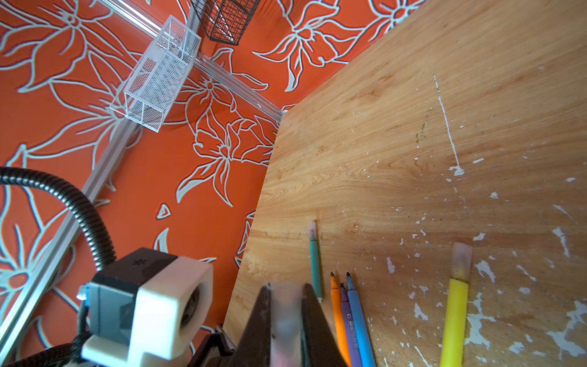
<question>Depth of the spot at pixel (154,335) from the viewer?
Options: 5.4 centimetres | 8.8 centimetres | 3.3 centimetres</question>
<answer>8.8 centimetres</answer>
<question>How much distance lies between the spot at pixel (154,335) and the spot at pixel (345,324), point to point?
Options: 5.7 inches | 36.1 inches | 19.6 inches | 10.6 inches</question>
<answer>10.6 inches</answer>
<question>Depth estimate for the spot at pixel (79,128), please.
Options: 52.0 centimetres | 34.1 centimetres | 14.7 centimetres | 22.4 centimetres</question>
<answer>52.0 centimetres</answer>
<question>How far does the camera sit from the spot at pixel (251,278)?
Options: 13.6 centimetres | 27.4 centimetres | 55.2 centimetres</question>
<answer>55.2 centimetres</answer>
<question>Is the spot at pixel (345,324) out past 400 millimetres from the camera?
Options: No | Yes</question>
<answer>No</answer>
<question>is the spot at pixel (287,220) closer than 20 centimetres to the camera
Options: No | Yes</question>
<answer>No</answer>
